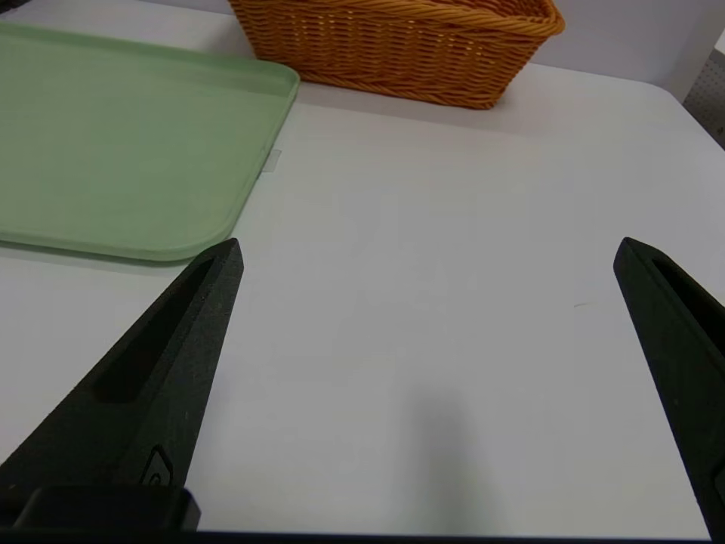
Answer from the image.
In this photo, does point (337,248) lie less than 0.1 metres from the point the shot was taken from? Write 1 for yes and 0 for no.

0

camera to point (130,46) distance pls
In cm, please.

Depth: 44.7 centimetres.

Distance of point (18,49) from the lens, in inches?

16.9 inches or so.

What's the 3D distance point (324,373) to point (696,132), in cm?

Approximately 46.6 centimetres.

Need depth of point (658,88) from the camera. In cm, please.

Its depth is about 55.5 centimetres.

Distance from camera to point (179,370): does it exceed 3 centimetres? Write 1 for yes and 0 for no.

1

